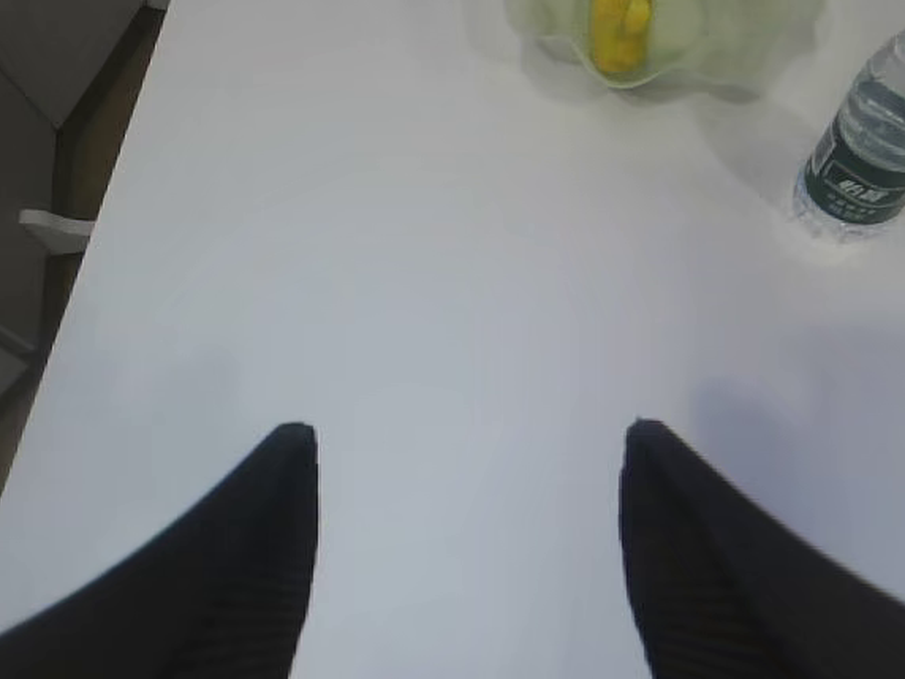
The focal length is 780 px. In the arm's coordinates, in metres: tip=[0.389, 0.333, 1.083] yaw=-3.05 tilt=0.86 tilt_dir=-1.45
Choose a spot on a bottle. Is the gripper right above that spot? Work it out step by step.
Bottle: at (893, 132)
Where the gripper would land: (481, 631)
Gap right in the image ~ 0.204 m
Gap up in the image ~ 0.216 m
Image right, in the arm's axes = (cos(yaw), sin(yaw)) = (cos(-3.05), sin(-3.05)) = (-0.996, -0.091)
Image up, in the arm's axes = (-sin(yaw), cos(yaw)) = (0.091, -0.996)
Move = gap right * image right + gap up * image up = 0.204 * (-0.996, -0.091) + 0.216 * (0.091, -0.996) = (-0.184, -0.234) m
New position = tip + move = (0.389, 0.333) + (-0.184, -0.234) = (0.205, 0.099) m
Length of the move = sqrt((-0.184)**2 + (-0.234)**2) = 0.298 m
Lined up (within 0.02 m)? 0.298 >= 0.02, so no
